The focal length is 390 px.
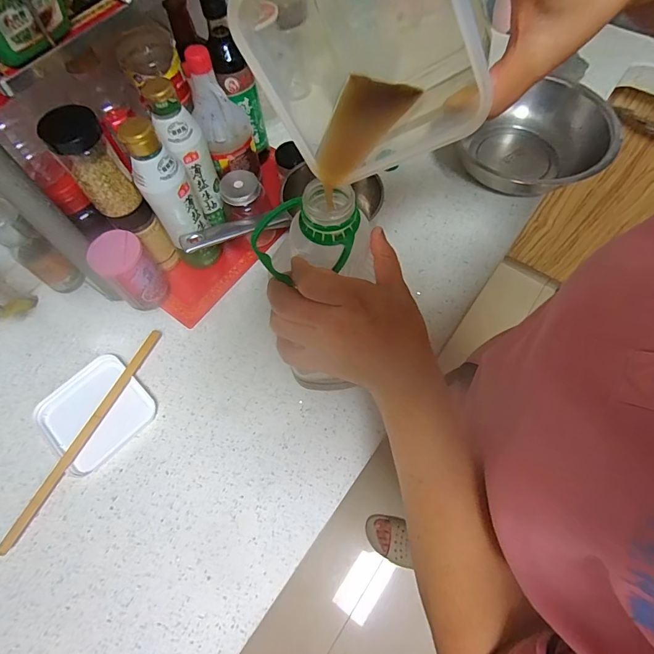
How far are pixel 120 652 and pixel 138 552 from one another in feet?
0.293

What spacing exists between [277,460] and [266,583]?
0.418 ft

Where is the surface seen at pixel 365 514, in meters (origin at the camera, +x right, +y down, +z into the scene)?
(0.116, 0.563, 1.164)

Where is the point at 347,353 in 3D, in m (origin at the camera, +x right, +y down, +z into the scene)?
(0.016, 0.020, 0.299)

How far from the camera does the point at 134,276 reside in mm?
494

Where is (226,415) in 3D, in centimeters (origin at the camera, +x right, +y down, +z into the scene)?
(-13.0, 11.5, 50.3)

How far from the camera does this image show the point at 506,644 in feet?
0.795

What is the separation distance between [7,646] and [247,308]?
1.488 feet

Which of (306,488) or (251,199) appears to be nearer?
(306,488)

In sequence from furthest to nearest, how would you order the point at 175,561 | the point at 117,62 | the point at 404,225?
the point at 404,225 > the point at 117,62 > the point at 175,561

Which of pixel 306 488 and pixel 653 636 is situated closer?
pixel 653 636

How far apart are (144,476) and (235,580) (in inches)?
6.44

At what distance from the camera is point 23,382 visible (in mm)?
530

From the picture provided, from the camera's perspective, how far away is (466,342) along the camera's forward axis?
154.6cm

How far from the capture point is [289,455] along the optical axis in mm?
478

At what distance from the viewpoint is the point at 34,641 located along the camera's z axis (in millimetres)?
405

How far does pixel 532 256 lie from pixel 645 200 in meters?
0.352

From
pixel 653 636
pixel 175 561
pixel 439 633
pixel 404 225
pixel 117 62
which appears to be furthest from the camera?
pixel 404 225

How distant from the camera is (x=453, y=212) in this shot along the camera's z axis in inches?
24.80

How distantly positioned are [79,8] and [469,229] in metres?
0.549

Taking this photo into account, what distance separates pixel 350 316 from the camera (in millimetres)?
281

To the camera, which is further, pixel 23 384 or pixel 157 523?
pixel 23 384

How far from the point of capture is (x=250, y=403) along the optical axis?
1.668 ft
